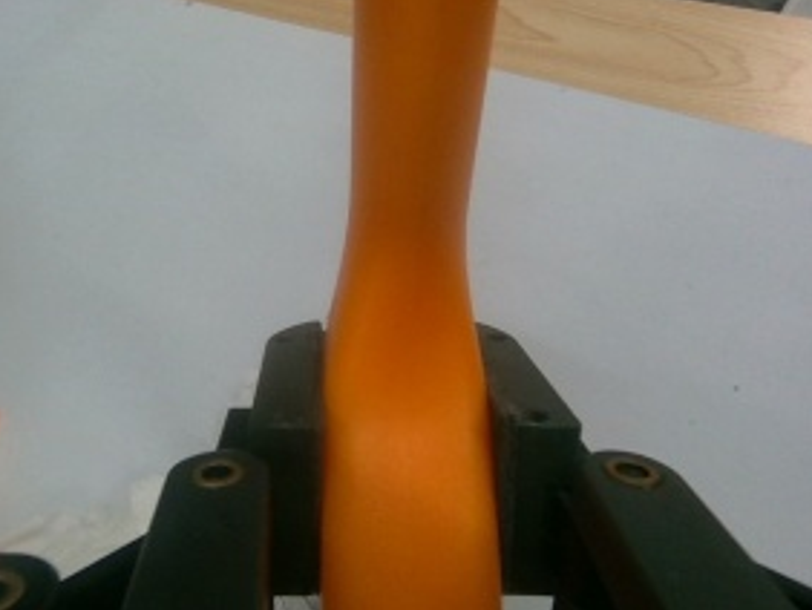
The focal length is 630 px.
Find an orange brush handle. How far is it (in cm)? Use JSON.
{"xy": [410, 499], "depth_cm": 7.4}
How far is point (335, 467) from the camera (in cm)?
7.9
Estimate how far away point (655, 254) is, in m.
0.20
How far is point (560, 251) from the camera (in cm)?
20.6
